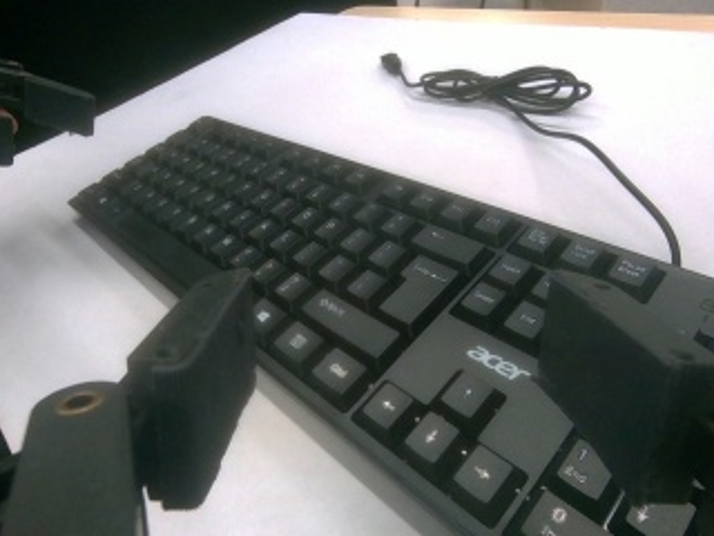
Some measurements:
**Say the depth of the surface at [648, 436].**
approx. 2.7 inches

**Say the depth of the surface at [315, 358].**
approx. 7.5 inches

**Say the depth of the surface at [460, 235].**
approx. 8.9 inches

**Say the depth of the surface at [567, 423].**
approx. 5.9 inches

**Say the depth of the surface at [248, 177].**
approx. 12.0 inches

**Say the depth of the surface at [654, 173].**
approx. 10.1 inches

